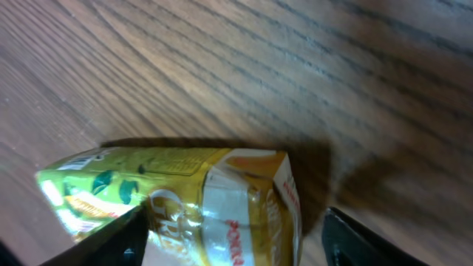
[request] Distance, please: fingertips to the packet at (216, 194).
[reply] 0.8in
